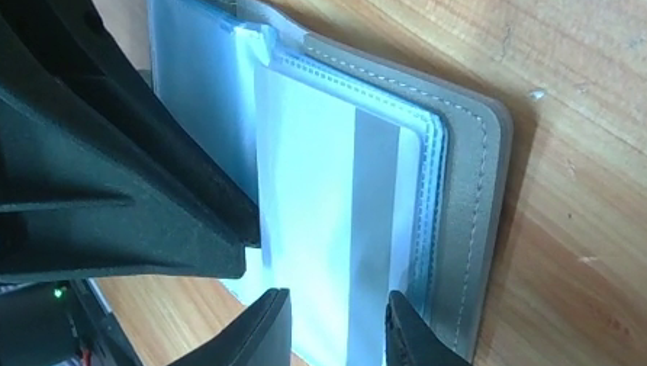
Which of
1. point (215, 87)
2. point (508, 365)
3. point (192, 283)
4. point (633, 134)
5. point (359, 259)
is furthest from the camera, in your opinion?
point (192, 283)

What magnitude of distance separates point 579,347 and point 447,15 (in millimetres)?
70

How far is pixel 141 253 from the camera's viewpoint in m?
0.185

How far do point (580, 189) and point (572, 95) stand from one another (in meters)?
0.017

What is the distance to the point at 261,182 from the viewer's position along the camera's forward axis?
0.583ft

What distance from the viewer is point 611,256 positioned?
10.7 cm

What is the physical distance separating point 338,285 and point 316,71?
0.056 meters

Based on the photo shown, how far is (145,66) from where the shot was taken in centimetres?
26.0

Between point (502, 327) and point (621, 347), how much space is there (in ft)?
0.092

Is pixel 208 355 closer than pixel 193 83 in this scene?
Yes

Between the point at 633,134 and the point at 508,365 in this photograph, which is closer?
the point at 633,134

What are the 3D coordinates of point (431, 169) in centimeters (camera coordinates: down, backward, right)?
(-0.3, -12.7, 2.2)

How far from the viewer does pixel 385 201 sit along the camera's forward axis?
14.1 cm

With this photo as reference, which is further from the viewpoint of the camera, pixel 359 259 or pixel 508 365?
pixel 359 259

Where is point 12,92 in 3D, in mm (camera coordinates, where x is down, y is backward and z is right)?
(-22, -158, -76)

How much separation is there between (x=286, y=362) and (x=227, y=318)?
127 millimetres

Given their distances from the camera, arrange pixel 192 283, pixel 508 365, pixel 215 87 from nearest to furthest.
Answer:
pixel 508 365 → pixel 215 87 → pixel 192 283

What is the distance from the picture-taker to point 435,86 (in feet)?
0.412

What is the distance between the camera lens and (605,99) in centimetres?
10.1

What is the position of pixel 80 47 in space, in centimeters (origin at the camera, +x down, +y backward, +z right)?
(-3.8, -18.2, -6.8)

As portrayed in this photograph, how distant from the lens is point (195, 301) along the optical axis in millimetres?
287

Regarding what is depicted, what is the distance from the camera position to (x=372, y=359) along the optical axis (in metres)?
0.163
